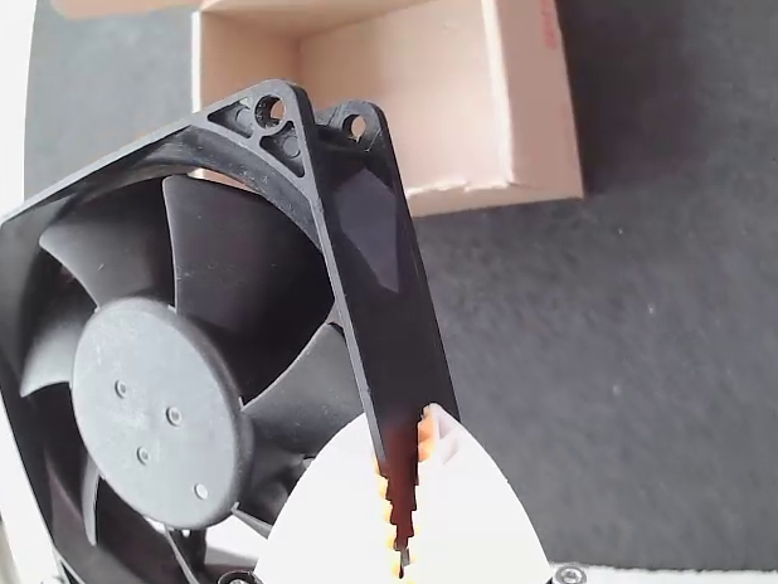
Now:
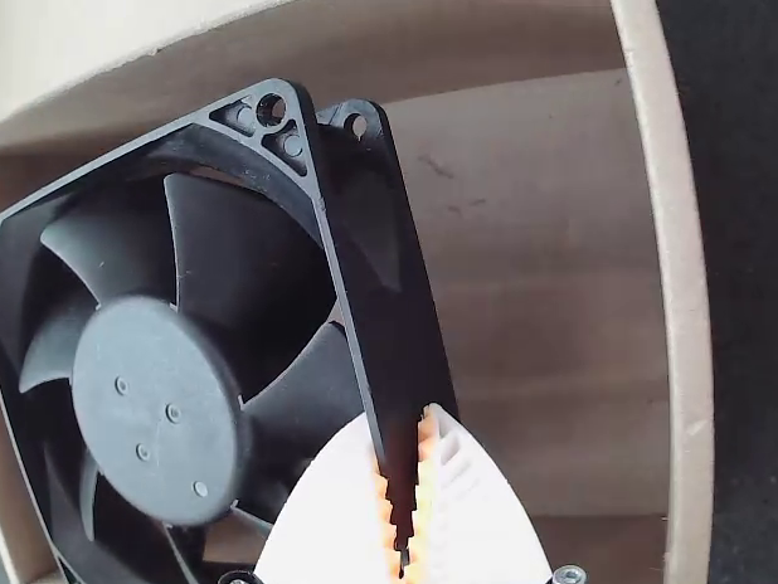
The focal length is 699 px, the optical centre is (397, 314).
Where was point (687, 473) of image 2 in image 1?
[499, 75]
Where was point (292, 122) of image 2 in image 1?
moved
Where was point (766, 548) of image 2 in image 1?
[634, 222]
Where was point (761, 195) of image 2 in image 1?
[603, 33]
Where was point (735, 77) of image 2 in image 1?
out of view
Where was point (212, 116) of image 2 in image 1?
moved
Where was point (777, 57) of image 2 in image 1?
out of view
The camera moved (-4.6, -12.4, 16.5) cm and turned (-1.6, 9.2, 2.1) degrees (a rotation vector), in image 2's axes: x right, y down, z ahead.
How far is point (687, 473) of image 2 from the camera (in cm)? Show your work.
Same point in image 1: (499, 75)
Lens distortion: too large to triangulate
Depth ~ 8.9 cm
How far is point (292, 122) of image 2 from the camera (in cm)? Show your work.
Same point in image 1: it moved, so can't triangulate
Depth ~ 11.9 cm
